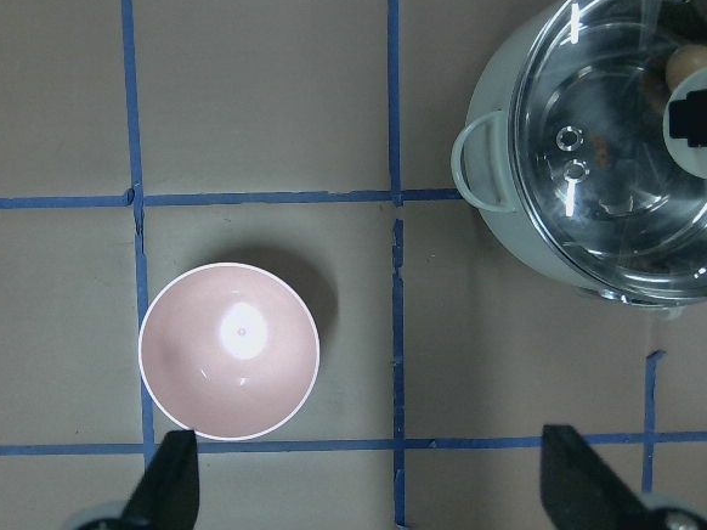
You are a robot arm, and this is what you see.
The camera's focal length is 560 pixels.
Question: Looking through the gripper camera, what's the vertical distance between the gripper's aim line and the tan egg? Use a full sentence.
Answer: In the tool frame, the up-or-down offset from the tool line to the tan egg is 167 mm up.

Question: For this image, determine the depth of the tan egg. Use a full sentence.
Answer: The tan egg has a depth from the camera of 440 mm.

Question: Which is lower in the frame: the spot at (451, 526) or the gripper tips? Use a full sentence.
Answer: In the frame, the spot at (451, 526) appears lower than the gripper tips.

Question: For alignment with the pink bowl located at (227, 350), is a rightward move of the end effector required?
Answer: nope

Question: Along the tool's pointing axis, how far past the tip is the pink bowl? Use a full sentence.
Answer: The axial distance from the jaws to the pink bowl is 358 mm.

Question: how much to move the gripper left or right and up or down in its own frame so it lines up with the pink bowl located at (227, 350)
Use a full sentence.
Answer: The in-plane displacement from the gripper axis to the pink bowl located at (227, 350) amounts to 103 mm left and 87 mm down.

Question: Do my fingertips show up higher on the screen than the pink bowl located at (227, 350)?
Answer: Nope.

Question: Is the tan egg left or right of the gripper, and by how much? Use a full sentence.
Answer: In the left-right direction, the tan egg is displaced from the claw by 274 mm right.

